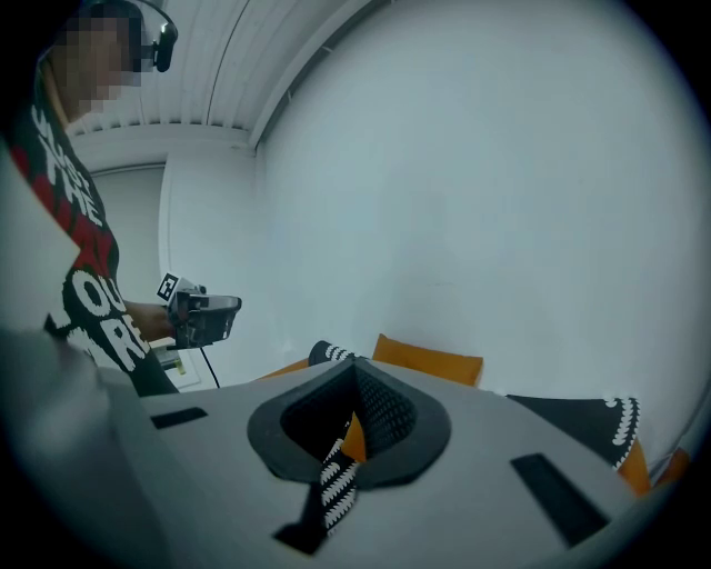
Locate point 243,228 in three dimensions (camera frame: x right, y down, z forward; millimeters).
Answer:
(-1062, -506, 1346)

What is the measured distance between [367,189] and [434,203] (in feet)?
0.94

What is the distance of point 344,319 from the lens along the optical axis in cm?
79.2

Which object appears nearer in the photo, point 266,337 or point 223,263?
point 223,263

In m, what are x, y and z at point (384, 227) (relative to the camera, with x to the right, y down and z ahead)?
(0.099, -0.204, 0.595)

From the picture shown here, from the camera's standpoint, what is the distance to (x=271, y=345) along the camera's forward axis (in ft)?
4.79

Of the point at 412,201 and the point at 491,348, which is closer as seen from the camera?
the point at 491,348

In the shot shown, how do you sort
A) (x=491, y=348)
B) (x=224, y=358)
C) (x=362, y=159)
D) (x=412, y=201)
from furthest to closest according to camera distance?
1. (x=224, y=358)
2. (x=362, y=159)
3. (x=412, y=201)
4. (x=491, y=348)

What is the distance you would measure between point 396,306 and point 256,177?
71.97 inches

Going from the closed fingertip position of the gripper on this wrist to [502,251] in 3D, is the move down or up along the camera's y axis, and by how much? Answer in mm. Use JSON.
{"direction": "up", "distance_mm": 135}

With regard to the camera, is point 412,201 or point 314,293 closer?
point 412,201

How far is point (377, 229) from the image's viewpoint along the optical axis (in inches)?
24.33

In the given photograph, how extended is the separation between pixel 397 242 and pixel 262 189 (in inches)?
58.14

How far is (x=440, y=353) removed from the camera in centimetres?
49.0

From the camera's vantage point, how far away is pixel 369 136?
0.57 m

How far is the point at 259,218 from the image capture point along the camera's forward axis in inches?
54.89

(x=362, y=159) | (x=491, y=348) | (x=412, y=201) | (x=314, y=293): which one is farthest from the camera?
(x=314, y=293)

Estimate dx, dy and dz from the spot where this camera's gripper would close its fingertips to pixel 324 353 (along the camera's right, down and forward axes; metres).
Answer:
(-0.179, 0.346, 0.782)

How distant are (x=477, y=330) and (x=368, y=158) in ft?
2.41

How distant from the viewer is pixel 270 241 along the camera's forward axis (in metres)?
1.29

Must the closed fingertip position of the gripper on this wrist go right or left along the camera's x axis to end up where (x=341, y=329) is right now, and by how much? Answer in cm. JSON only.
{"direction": "left", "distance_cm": 7.5}

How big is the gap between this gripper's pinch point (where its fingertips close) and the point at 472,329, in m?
0.48

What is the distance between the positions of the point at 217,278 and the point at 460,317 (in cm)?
169.0

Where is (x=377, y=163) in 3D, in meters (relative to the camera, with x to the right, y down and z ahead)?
(0.074, -0.461, 0.570)

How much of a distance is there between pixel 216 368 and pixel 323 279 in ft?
4.36

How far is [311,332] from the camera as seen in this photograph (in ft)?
3.33

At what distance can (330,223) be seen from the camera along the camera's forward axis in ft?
2.58
